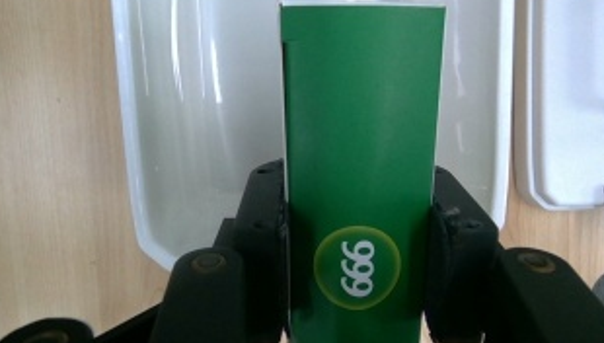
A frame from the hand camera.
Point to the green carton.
[359, 182]
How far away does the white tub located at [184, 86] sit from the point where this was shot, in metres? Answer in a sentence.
The white tub located at [184, 86] is at a depth of 0.308 metres.
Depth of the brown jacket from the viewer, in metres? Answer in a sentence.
I'd need a view that shows the brown jacket, and this one doesn't.
